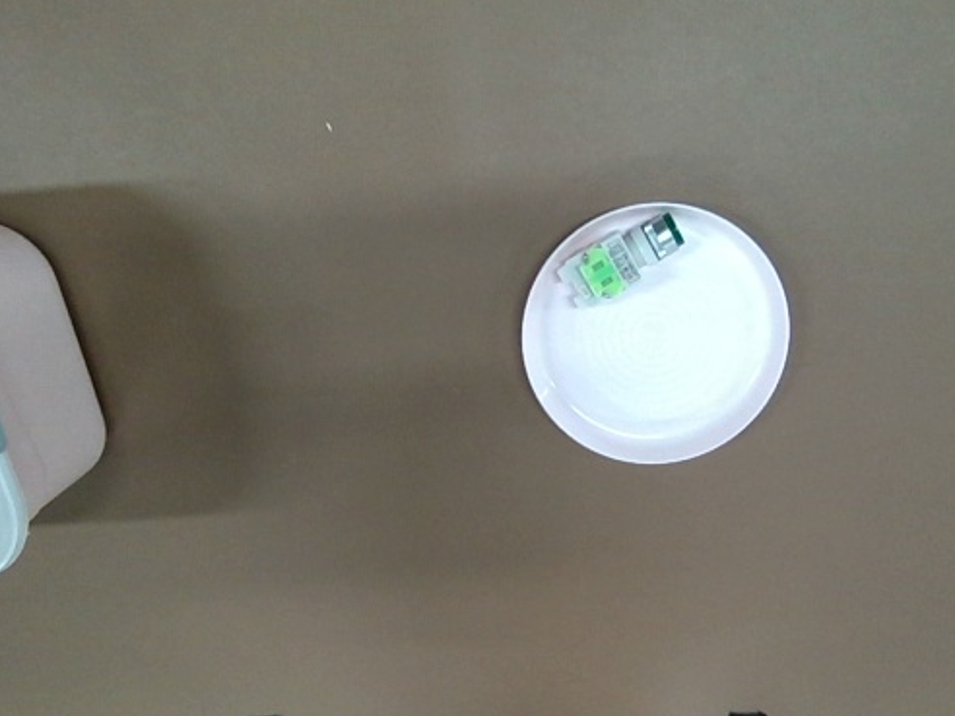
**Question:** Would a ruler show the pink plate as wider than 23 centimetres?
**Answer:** nope

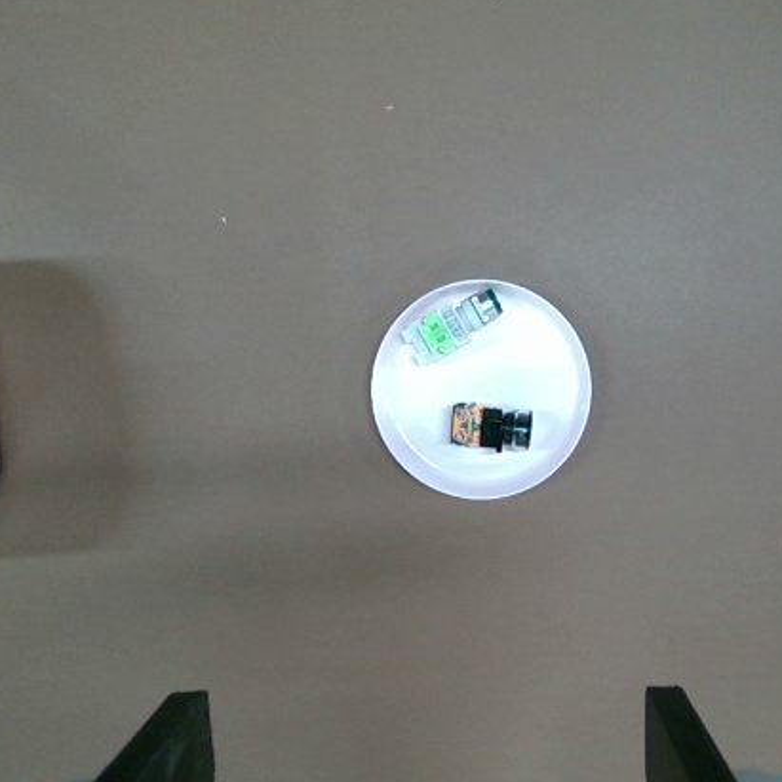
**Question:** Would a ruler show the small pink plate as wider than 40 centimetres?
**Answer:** nope

